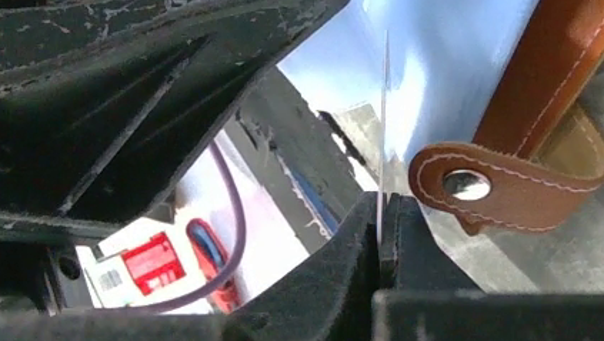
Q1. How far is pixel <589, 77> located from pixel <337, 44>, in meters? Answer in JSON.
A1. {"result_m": 0.071}

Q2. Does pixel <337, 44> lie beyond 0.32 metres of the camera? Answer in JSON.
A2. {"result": false}

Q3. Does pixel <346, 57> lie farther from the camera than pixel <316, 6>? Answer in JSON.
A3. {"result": true}

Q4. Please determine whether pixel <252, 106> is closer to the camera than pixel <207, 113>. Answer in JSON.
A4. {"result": false}

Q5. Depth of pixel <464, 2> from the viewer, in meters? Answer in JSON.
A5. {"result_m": 0.124}

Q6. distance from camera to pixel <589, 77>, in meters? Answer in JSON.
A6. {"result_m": 0.116}

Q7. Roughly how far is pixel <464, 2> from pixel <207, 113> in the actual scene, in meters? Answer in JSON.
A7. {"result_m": 0.067}

